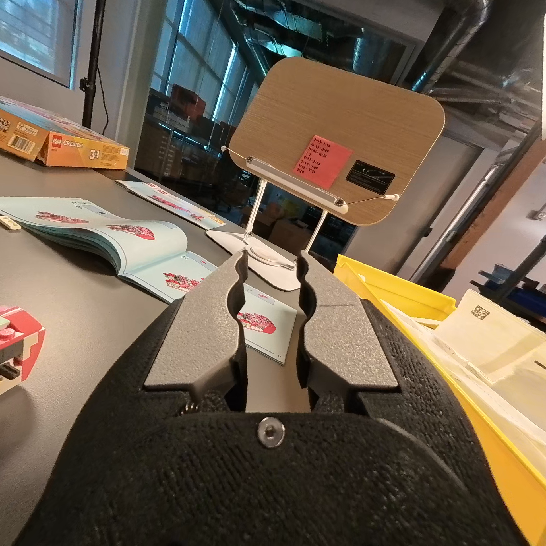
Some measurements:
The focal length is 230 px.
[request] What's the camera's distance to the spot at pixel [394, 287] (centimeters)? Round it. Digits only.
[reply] 35
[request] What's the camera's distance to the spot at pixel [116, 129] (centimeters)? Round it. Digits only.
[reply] 285
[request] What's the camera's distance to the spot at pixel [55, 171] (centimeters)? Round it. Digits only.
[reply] 41
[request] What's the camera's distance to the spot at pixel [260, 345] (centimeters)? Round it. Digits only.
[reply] 24
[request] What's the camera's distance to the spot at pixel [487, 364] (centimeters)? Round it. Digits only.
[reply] 22
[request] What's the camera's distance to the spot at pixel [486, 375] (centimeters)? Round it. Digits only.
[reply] 23
